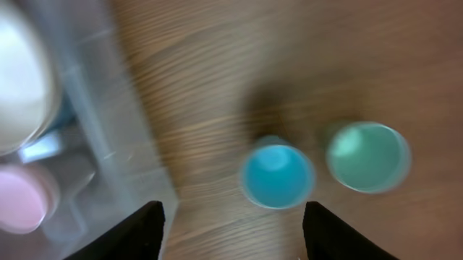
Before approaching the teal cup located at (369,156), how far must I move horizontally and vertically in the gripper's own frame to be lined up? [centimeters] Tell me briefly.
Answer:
Shift 17.4 cm to the right and 8.2 cm down.
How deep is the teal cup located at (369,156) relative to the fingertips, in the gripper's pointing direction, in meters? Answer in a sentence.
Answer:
The gripper's remaining advance to be level with the teal cup located at (369,156) is 0.181 m.
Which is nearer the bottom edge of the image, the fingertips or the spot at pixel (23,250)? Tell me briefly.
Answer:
The spot at pixel (23,250) is closer to the bottom edge than the fingertips.
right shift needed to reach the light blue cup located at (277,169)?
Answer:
yes
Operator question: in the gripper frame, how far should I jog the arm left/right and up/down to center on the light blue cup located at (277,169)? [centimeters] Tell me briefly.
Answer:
You'd move 6.6 cm to the right and 11.9 cm down.
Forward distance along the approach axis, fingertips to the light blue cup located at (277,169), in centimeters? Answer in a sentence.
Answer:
Depth-wise, along the approach, the light blue cup located at (277,169) lies in front of the fingers by 20.7 cm.
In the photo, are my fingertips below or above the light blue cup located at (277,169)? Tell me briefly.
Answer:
In the photo, the fingertips are below the light blue cup located at (277,169).
